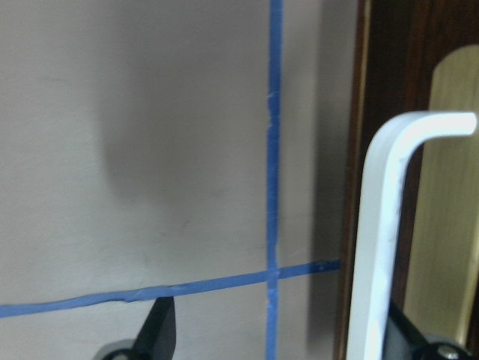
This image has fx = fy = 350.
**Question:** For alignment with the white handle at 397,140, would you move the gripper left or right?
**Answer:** Right.

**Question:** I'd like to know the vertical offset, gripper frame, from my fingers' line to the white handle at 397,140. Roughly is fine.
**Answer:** Up: 8 cm.

